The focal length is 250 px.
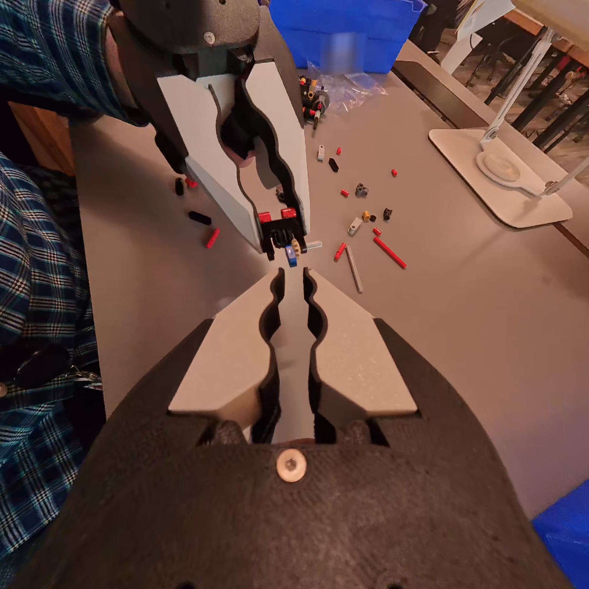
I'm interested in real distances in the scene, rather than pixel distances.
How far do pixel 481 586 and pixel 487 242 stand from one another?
1.241 feet

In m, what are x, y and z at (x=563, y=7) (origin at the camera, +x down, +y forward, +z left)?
(-0.315, 0.271, -0.295)

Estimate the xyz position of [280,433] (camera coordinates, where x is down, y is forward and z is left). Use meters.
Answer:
(0.099, 0.176, 0.010)

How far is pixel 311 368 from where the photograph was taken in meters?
0.08

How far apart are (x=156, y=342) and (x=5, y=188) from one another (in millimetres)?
148

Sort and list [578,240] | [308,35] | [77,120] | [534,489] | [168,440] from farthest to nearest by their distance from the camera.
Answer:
1. [308,35]
2. [578,240]
3. [77,120]
4. [534,489]
5. [168,440]

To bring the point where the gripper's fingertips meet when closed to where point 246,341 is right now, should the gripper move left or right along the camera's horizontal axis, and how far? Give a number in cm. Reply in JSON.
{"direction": "left", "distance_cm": 1.7}

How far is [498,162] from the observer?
0.41 meters

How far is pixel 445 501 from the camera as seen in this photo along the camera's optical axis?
1.77 inches

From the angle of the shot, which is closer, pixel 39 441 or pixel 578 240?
pixel 39 441

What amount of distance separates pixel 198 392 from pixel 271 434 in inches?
5.08

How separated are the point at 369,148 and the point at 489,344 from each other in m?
0.31

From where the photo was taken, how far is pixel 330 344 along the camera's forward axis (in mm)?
83

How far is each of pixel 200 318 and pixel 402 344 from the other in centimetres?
16.6

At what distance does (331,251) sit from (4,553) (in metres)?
0.35

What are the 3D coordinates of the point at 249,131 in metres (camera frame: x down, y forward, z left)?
(-0.106, 0.160, 0.029)

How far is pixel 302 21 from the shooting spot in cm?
38.7

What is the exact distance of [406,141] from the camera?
1.322 ft

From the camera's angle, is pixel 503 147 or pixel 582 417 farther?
pixel 503 147

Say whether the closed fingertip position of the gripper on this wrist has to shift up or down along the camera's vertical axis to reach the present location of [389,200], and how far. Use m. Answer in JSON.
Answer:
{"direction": "up", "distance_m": 0.108}

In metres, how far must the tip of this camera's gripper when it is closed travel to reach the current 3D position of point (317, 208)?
0.17

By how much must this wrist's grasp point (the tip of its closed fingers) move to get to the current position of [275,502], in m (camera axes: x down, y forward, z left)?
(0.052, -0.108, 0.004)

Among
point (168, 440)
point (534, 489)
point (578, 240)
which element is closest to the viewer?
point (168, 440)

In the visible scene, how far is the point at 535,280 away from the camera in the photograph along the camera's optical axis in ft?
1.00

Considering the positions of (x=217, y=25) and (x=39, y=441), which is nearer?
(x=217, y=25)

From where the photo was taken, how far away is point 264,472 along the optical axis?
1.90 inches

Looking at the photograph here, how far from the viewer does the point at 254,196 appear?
0.920ft
